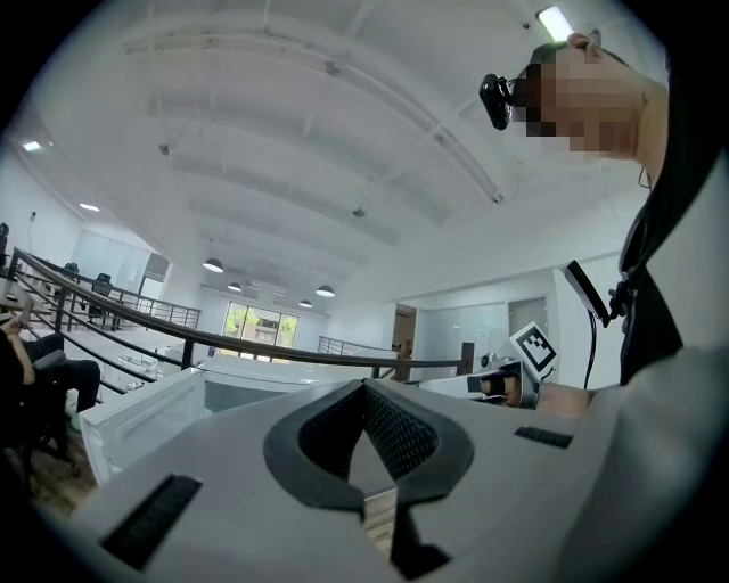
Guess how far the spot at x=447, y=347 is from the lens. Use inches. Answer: Roughly 180.1 in
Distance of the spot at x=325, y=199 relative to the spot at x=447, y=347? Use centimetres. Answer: Roughly 494.3 cm
